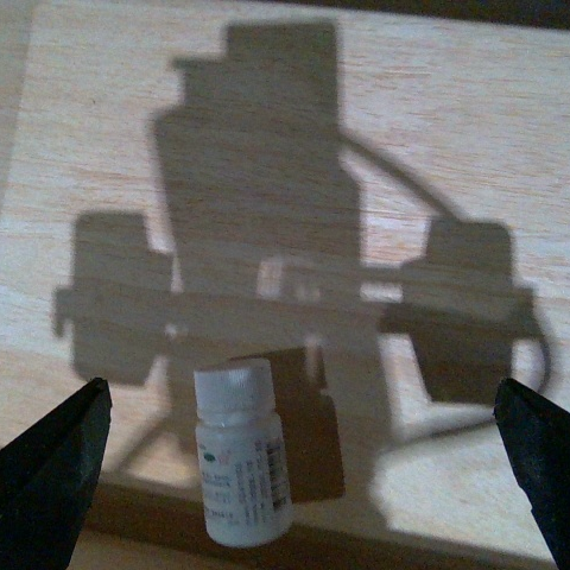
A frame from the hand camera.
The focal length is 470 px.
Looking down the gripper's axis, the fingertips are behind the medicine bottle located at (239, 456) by 1.1 in.
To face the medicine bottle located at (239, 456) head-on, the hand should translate 0.6 in to the left and 2.0 in down.
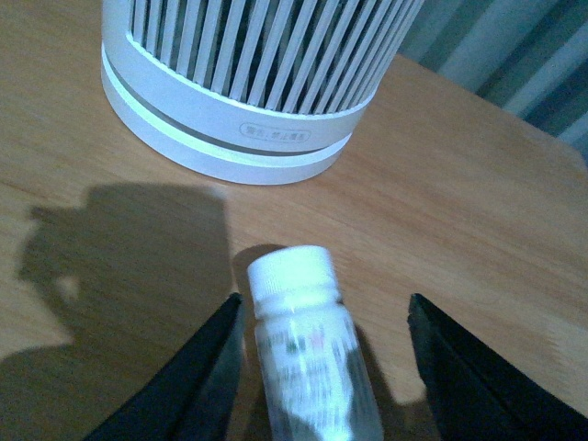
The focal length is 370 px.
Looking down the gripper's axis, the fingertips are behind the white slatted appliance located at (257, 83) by 3.4 in.
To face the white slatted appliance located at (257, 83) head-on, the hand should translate 0.9 in to the left and 1.8 in up.
